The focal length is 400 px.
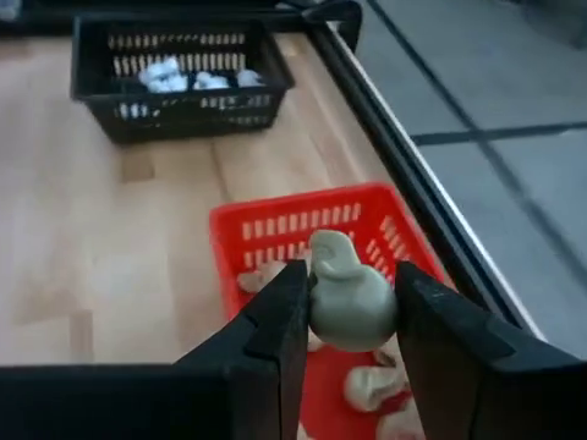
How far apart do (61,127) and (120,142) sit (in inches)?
2.04

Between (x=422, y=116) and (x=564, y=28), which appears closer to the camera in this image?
(x=422, y=116)

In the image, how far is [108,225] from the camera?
278 millimetres

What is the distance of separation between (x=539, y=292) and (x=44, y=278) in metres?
1.436

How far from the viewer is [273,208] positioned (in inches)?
9.11

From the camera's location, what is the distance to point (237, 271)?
25.1cm

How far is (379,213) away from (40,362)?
0.679 feet

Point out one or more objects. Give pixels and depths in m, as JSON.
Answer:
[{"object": "red basket", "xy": [256, 229], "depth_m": 0.237}, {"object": "beige-grey trinket", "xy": [349, 300], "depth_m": 0.099}]

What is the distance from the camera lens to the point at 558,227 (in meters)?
1.468

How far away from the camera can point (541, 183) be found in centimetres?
160.8

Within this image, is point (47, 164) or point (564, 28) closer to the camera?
point (47, 164)

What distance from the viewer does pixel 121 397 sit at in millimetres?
36

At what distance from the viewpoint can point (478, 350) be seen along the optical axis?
0.202 feet

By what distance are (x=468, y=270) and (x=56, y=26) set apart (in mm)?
431

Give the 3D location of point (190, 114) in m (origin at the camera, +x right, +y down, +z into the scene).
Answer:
(-0.078, -0.080, 0.310)

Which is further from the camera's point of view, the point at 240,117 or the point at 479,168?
the point at 479,168

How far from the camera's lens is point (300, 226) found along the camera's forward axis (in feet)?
0.810

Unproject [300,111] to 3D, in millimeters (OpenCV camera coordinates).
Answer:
(7, -102, 377)
